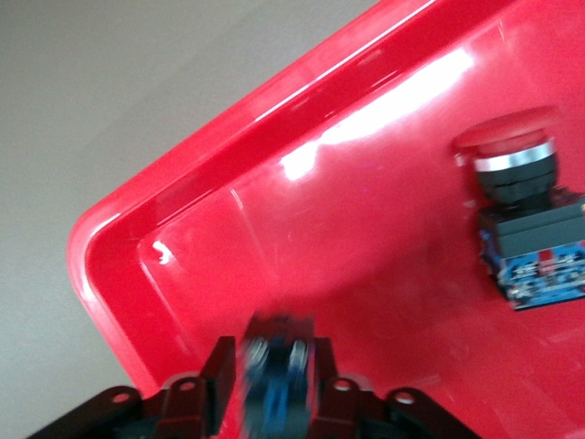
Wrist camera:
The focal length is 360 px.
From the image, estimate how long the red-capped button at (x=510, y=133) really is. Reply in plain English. Roughly 4 cm at its longest.
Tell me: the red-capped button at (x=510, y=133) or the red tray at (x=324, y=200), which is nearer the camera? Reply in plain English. The red-capped button is in front.
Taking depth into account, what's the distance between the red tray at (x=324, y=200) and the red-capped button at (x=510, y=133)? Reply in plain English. Straight line: 9 cm.
